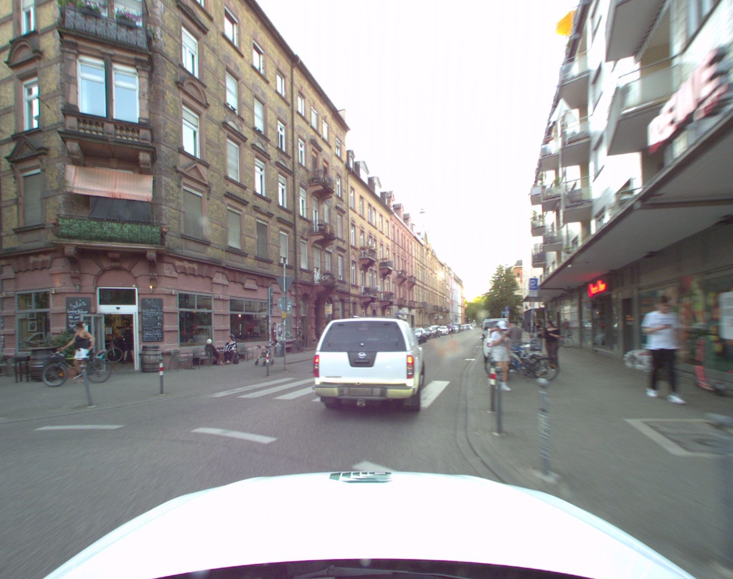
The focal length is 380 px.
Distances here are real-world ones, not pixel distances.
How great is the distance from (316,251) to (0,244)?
55.1 ft

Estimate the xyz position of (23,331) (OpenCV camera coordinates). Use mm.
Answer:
(-13027, 1599, 13943)

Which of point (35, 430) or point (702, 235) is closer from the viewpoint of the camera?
point (35, 430)

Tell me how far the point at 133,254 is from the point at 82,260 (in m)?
1.63

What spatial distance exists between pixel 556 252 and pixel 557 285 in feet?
18.4

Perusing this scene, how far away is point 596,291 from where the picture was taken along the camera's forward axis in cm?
1766

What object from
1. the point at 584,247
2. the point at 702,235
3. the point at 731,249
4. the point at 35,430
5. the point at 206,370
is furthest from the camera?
the point at 206,370

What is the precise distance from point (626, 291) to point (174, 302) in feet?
55.6

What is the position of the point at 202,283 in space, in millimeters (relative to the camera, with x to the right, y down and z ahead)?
(-7151, -225, 16401)

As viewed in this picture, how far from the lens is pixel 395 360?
20.1 ft

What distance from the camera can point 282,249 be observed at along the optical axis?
23.4m

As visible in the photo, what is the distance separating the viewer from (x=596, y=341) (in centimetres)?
1865

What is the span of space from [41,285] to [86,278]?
182 cm

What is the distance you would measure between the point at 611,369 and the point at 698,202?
6062 mm

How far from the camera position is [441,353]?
20.9 meters

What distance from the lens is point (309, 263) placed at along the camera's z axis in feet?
85.8

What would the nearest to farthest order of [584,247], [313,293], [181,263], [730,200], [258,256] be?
1. [730,200]
2. [584,247]
3. [181,263]
4. [258,256]
5. [313,293]

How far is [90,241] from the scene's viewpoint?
1282cm

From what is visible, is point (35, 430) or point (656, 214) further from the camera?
point (656, 214)

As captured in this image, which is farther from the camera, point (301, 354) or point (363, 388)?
point (301, 354)

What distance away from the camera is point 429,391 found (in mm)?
8980

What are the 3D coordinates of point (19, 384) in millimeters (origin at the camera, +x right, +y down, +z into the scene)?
(-10547, 2844, 10992)

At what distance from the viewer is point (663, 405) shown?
20.9 feet
